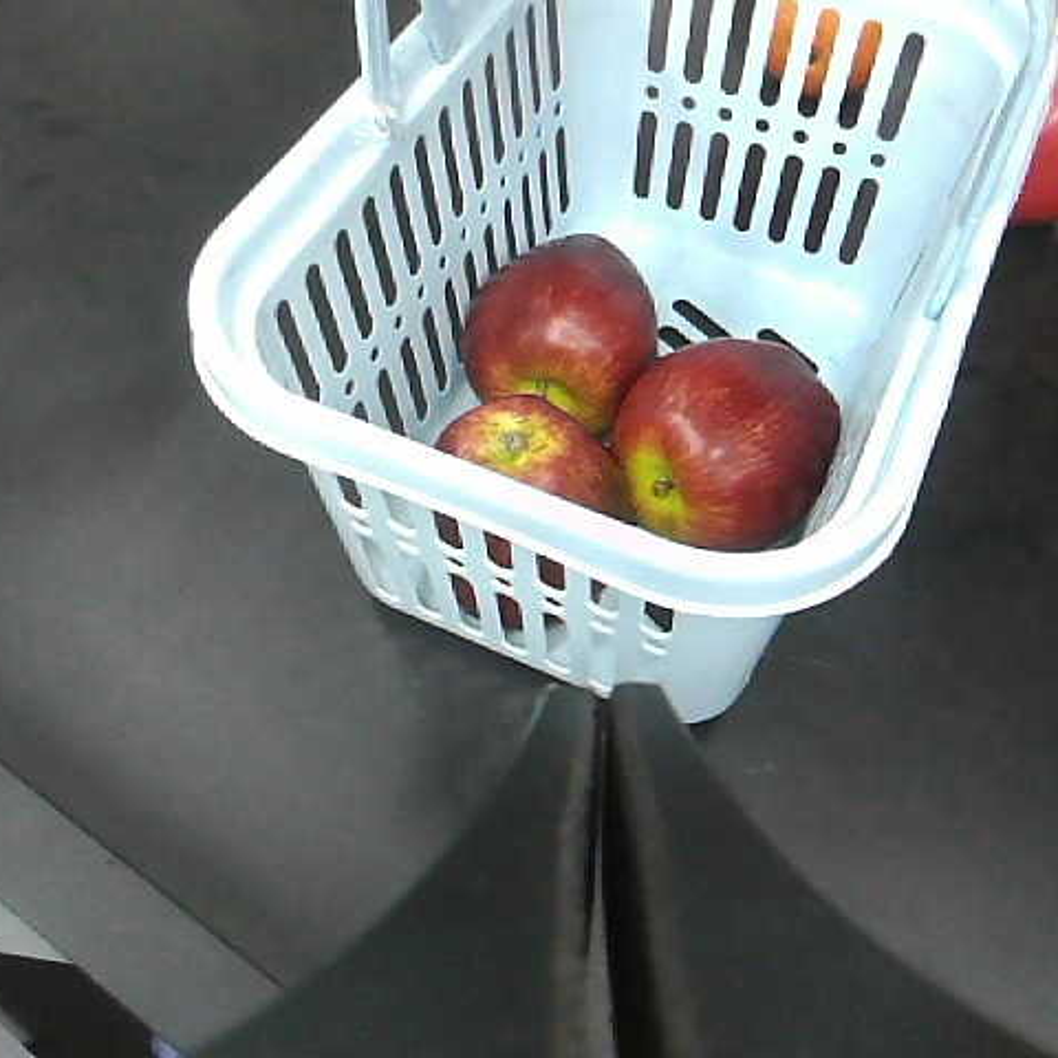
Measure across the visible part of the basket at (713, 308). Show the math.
Physical span ≈ 19.2 cm
Edge pixels: (280, 163), (951, 389)
Span in pixels = √((951 − 280)² + (389 − 163)²) = 708 px
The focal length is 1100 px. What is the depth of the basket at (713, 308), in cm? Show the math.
Depth = focal length × physical span ÷ span in pixels = 1100 × 19.2 ÷ 708 = 29.8 cm
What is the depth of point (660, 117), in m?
0.453
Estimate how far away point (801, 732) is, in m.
0.387
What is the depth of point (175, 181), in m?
0.533
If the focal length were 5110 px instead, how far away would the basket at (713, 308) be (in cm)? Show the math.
Depth = focal length × physical span ÷ span in pixels = 5110 × 19.2 ÷ 708 = 138.6 cm
